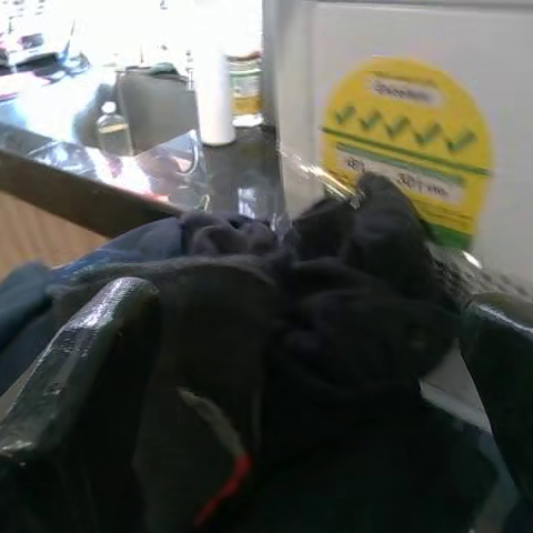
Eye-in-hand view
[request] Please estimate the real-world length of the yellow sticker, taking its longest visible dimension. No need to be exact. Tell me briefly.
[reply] The real-world length of the yellow sticker comes to approximately 8 centimetres.
